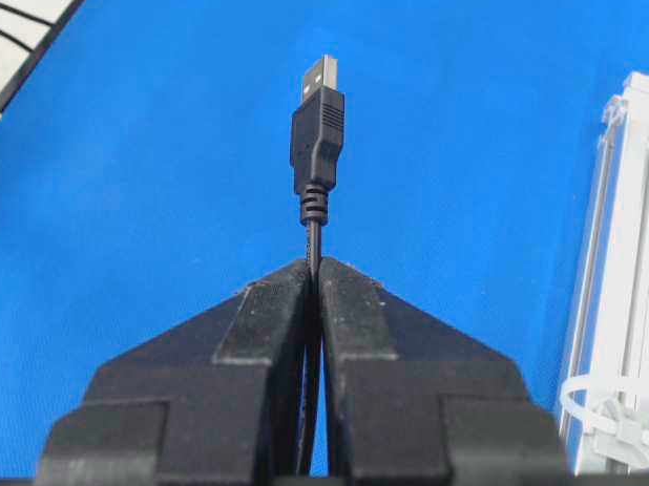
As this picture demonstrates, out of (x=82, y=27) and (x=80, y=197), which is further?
(x=82, y=27)

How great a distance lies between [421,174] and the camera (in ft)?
1.05

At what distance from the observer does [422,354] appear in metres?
0.10

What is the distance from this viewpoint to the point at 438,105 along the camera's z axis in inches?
13.32

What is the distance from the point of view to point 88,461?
3.08 inches

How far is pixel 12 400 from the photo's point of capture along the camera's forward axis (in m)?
0.25

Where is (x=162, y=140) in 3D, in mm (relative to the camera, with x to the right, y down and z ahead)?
(-74, -47, 313)

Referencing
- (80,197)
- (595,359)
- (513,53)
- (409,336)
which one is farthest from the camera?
(513,53)

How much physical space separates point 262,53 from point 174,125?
61mm

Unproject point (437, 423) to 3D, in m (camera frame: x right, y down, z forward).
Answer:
(0.013, 0.021, 0.080)

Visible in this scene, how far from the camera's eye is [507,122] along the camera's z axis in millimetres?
338

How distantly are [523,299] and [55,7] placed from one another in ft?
0.88

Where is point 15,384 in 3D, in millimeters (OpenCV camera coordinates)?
(-117, 54, 257)

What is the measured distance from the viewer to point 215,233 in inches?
11.59

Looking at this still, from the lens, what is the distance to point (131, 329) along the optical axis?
27.1 centimetres

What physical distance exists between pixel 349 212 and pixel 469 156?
6.8 cm

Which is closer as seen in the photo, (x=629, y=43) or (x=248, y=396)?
(x=248, y=396)

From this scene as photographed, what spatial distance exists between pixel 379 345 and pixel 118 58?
0.912 feet

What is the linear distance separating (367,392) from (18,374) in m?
0.21

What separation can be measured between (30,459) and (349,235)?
0.503 ft

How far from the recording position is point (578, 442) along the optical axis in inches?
9.53

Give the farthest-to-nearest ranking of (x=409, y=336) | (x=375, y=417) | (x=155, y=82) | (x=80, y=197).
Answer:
1. (x=155, y=82)
2. (x=80, y=197)
3. (x=409, y=336)
4. (x=375, y=417)

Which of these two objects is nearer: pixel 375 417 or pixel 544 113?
pixel 375 417
